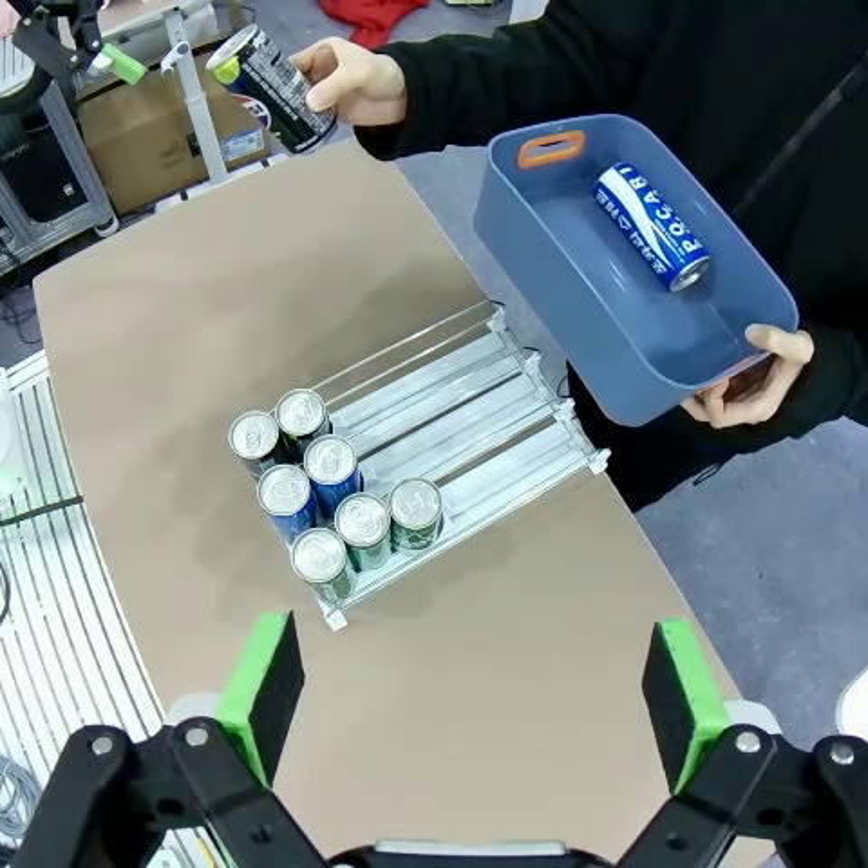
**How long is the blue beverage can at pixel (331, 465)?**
~6.4 centimeters.

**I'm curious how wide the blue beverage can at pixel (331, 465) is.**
~4.5 centimeters.

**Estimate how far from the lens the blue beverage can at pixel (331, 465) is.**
~61.6 centimeters.

